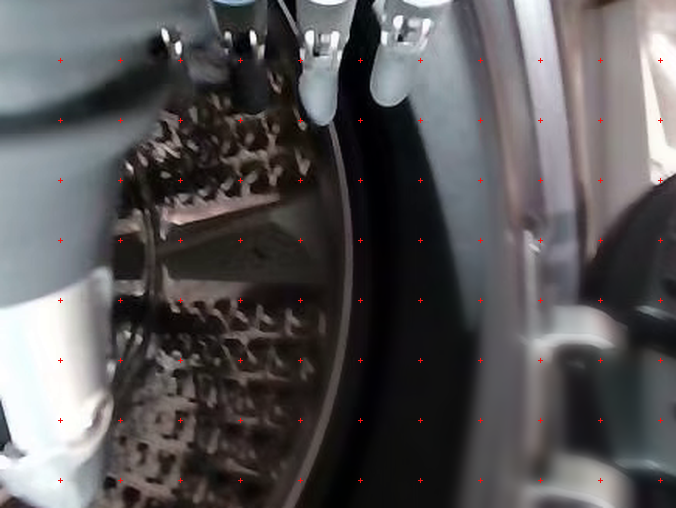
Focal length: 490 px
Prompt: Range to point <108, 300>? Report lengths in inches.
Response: About 3.0 in from the camera.

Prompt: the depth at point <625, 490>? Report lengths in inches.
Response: About 5.8 in from the camera.

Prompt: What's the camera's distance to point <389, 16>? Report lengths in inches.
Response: The camera is 5.3 in from point <389, 16>.

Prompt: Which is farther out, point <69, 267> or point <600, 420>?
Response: I'd go with point <600, 420>.

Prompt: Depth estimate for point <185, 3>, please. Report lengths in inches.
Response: Approximately 2.3 in.

